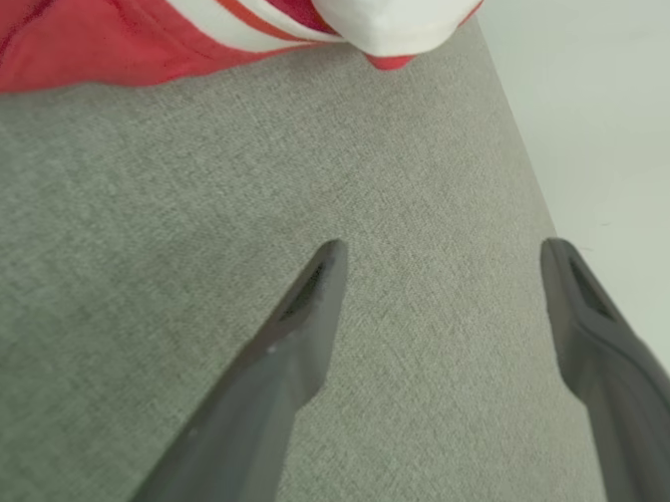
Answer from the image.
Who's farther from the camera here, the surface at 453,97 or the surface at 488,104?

The surface at 488,104.

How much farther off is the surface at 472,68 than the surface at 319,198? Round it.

13 centimetres.

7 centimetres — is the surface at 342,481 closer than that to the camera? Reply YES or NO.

NO.

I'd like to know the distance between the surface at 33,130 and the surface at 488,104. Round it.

26 centimetres.

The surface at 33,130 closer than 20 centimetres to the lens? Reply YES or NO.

YES.

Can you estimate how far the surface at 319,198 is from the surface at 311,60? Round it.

5 centimetres.

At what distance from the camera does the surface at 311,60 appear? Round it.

17 centimetres.

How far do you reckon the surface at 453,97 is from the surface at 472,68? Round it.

5 centimetres.

